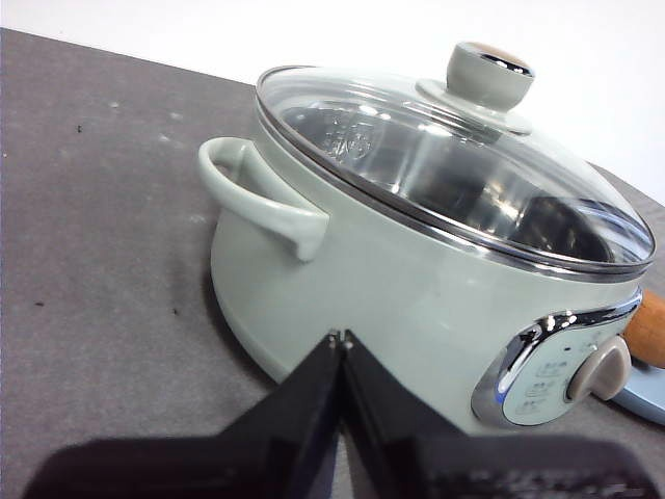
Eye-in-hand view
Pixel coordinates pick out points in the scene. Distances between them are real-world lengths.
[request] How far is the point at (x=65, y=279) located from the point at (x=425, y=210)?
[reply] Somewhere around 22.1cm.
[request] Is the point at (x=70, y=455) more remote from the camera than the point at (x=425, y=210)?
[reply] Nope
[request] Guess how far the point at (x=564, y=402) is from the lens.
[reply] It's about 23.1cm away.
[request] distance camera the point at (x=641, y=432)
[reply] I'd estimate 33.8cm.
[request] What depth would a depth sensor at the camera report for the point at (x=213, y=95)?
[reply] Roughly 64.2cm from the viewpoint.
[request] what depth is the point at (x=282, y=406) at
[reply] The point at (x=282, y=406) sits about 8.8cm away.
